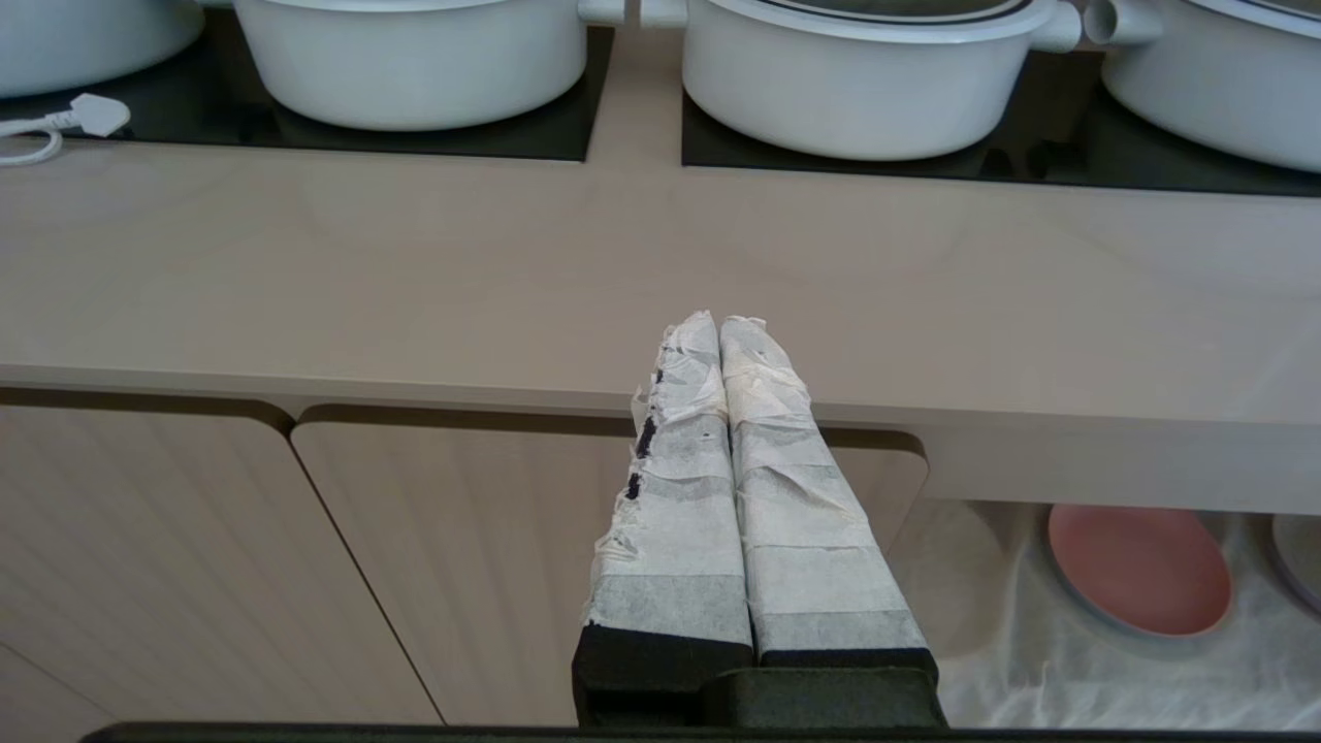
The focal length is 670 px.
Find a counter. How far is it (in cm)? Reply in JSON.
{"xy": [413, 279], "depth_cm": 41.6}
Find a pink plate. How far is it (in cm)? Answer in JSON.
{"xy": [1138, 569], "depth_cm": 78.6}
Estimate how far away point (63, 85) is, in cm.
56.9
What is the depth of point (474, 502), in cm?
40.0
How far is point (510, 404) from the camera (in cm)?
35.7
